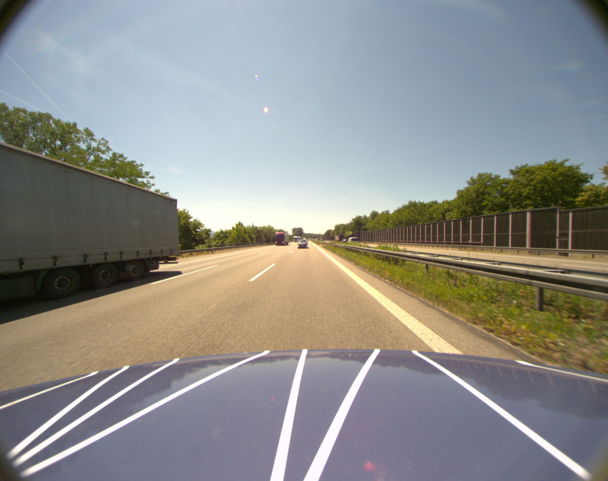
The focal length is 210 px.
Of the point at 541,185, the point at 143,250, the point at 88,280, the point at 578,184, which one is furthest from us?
the point at 541,185

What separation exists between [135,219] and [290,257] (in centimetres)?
1233

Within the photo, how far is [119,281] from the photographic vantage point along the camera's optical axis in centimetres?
819

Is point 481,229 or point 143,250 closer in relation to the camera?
point 143,250

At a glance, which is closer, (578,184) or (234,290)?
(234,290)

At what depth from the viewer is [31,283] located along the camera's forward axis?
5603 mm

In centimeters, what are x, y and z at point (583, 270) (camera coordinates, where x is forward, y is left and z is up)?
(1058, -1377, -137)

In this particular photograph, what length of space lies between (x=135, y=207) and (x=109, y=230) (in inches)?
63.7

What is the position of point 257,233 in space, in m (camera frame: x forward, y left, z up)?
(75.10, 16.85, 3.44)

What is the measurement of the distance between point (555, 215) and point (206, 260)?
3429cm

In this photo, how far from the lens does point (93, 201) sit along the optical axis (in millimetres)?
7282

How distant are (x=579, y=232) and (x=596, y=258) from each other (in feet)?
8.64

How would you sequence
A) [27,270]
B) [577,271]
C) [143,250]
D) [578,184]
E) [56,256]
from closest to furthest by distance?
[27,270] < [56,256] < [143,250] < [577,271] < [578,184]

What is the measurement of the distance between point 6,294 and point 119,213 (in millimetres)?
3916

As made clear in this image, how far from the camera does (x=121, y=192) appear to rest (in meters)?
8.39

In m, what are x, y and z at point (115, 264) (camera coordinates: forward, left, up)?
(7.99, 7.09, -0.81)

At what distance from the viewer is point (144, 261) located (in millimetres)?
9477

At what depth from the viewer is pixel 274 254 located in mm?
23981

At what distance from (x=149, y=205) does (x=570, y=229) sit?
33.7 m

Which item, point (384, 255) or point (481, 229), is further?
point (481, 229)

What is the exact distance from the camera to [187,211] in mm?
33805

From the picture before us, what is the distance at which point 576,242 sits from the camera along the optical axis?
1960 cm

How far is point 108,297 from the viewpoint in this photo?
266 inches
